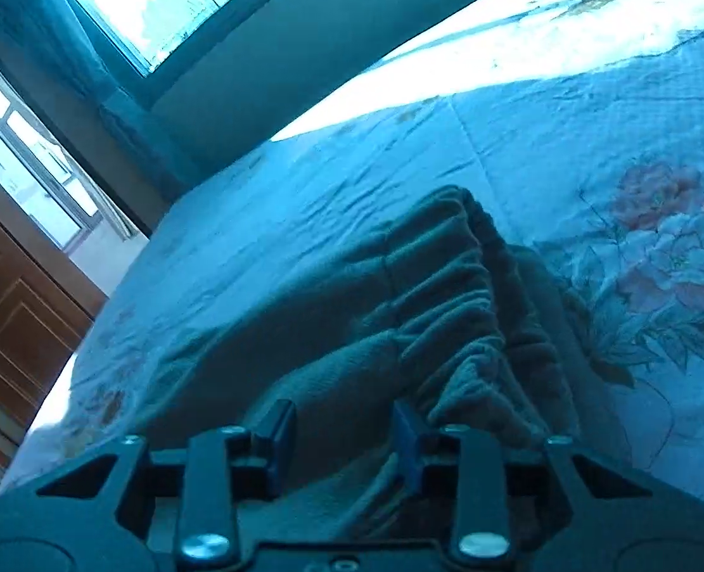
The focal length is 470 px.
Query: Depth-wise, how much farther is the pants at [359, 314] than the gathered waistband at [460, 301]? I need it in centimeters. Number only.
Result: 3.5
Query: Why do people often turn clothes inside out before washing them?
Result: It helps protect the outer side from fading and wear.
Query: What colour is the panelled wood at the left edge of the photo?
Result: The panelled wood is reddish brown.
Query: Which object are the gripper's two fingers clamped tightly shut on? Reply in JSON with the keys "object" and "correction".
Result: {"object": null, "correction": "The two fingers are not clamped shut; they are apart with an open gap between them."}
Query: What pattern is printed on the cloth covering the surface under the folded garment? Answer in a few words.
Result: flowers and leaves
